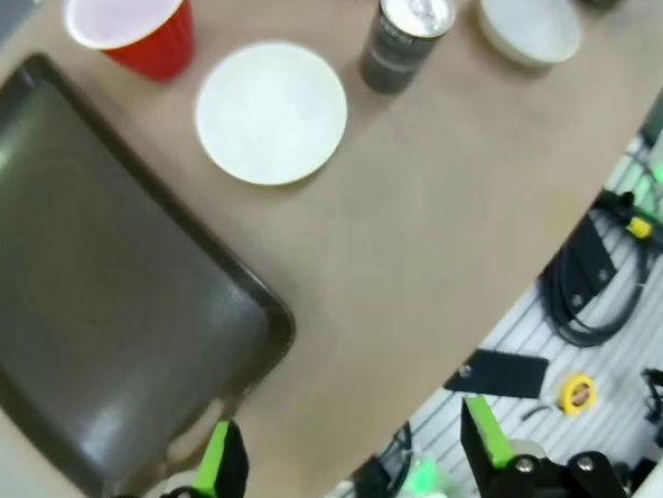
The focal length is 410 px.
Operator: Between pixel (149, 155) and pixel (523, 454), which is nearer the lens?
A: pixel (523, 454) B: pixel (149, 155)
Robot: A: pixel (523, 454)
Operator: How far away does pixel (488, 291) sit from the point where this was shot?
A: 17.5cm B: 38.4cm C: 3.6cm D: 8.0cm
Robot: B: 38.4cm
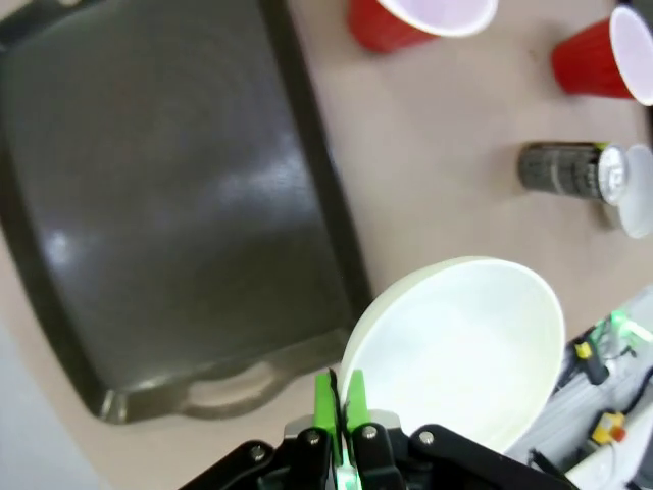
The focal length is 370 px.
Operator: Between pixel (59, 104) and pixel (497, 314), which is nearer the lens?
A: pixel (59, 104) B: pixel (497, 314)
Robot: B: pixel (497, 314)
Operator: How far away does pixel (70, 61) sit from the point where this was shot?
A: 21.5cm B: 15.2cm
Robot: A: 21.5cm
